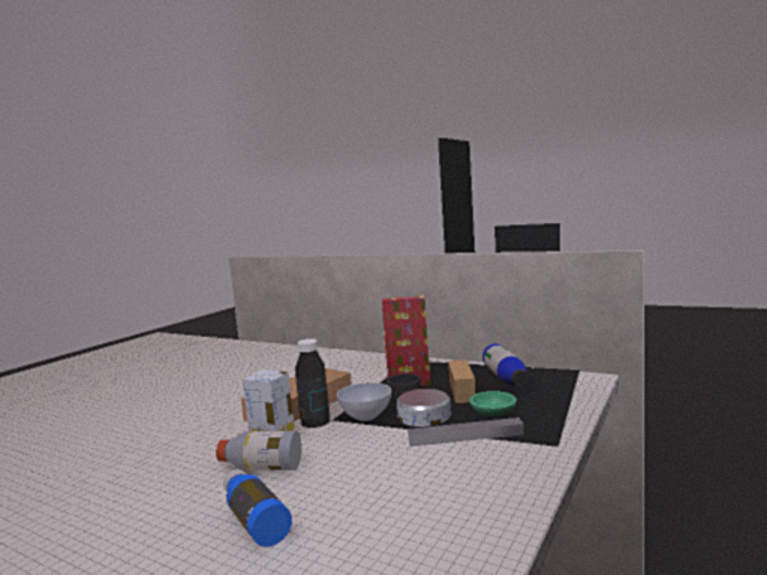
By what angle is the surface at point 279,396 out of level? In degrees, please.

89°

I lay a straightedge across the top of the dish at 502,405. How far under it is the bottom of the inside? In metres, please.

0.017 m

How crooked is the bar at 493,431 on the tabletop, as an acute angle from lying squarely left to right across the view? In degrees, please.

4°

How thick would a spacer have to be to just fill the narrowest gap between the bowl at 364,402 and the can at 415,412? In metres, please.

0.013 m

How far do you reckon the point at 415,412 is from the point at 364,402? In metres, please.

0.082 m

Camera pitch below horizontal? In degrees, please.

9°

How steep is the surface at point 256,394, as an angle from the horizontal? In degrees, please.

90°

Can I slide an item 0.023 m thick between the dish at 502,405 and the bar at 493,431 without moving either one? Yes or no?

yes

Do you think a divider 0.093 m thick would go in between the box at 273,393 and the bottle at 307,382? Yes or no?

no

